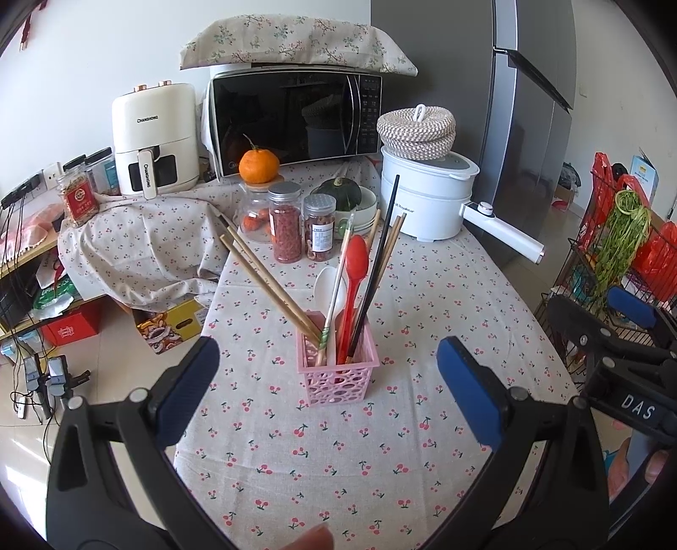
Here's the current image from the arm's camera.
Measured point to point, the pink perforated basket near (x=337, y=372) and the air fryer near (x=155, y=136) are 62 cm apart.
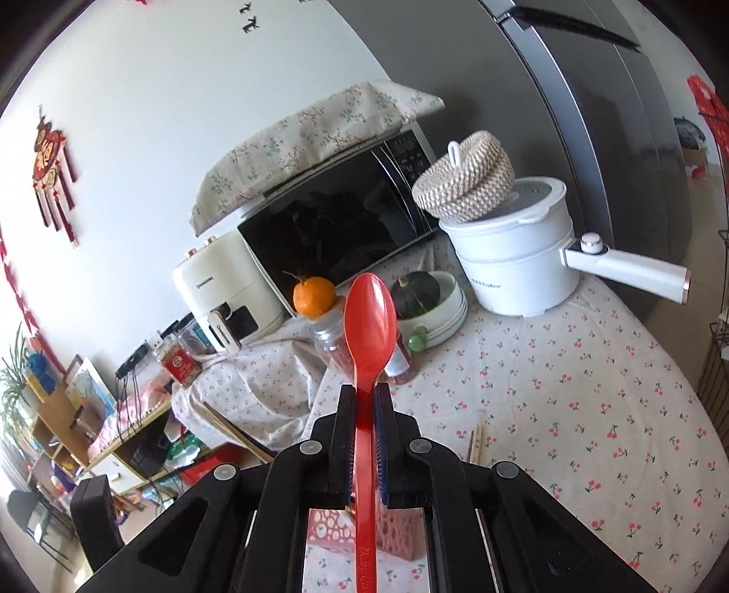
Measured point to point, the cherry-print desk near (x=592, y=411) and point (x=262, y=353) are 68 cm apart.
